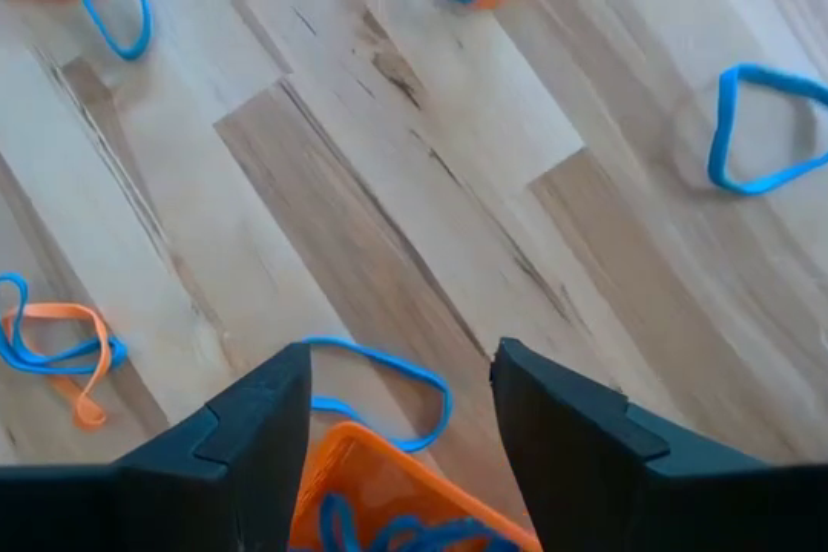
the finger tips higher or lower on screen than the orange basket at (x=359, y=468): higher
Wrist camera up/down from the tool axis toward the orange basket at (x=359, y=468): down
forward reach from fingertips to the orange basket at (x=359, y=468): 0.07 meters
